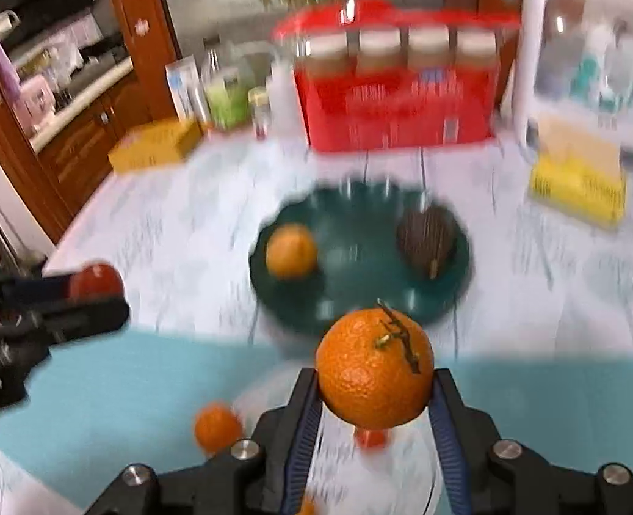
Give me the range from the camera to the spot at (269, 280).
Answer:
Approximately 40.4 centimetres.
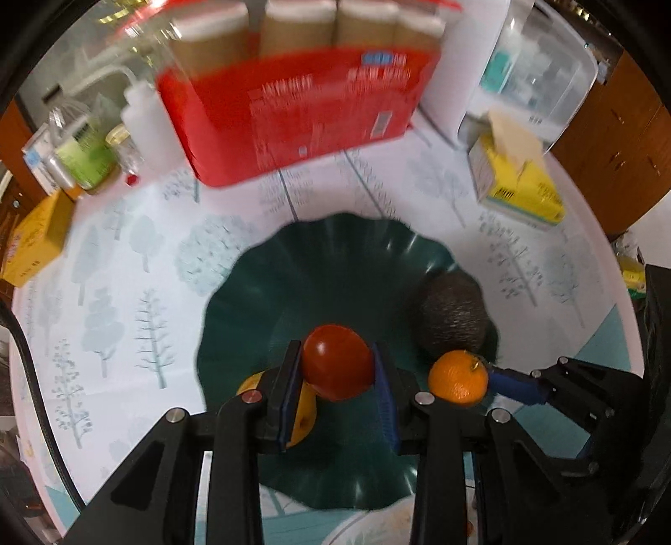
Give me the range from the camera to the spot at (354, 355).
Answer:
Approximately 10.5 centimetres.
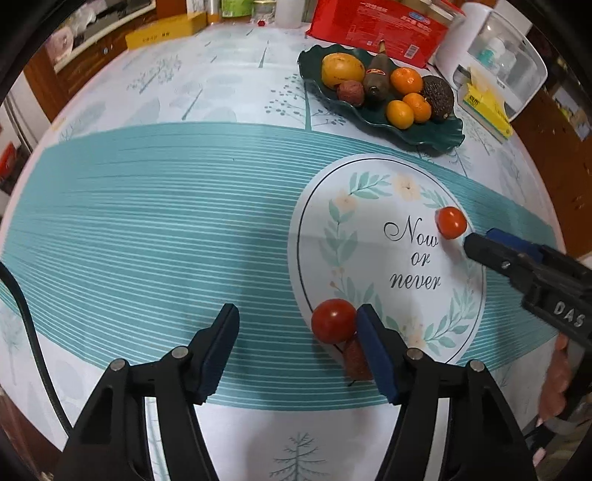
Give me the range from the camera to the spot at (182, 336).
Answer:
Approximately 12.5 centimetres.
